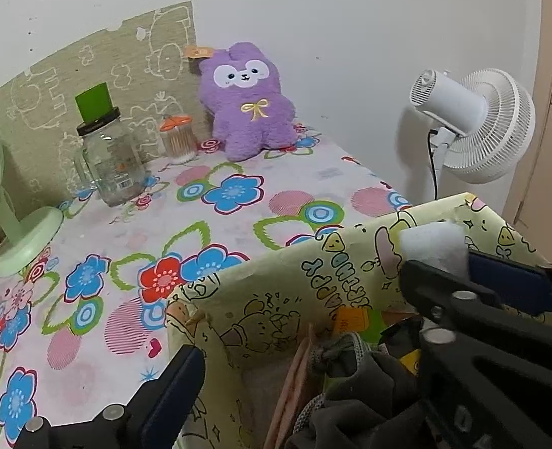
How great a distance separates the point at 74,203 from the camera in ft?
1.650

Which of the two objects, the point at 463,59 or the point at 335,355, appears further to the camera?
the point at 463,59

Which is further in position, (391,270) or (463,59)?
(463,59)

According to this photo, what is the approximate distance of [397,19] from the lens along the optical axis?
21.87 inches

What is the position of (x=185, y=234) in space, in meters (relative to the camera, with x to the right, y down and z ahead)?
(-0.106, 0.010, 0.352)

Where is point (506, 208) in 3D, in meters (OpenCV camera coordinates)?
(0.941, -0.099, 1.030)

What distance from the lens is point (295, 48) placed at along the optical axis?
54.5 centimetres

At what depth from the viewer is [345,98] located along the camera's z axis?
640mm

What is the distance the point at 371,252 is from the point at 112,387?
23.0 cm

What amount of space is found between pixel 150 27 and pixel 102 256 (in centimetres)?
39.5

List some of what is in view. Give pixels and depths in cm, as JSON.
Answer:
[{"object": "dark grey garment", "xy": [360, 428], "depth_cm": 7.7}]

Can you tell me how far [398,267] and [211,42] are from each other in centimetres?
51.7

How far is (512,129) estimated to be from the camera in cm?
45.1

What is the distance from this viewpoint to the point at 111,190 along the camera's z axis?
0.428 metres

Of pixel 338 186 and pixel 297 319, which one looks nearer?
pixel 297 319

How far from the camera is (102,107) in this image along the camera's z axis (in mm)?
376

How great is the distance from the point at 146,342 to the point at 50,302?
18.1 cm

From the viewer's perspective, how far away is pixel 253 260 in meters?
0.153
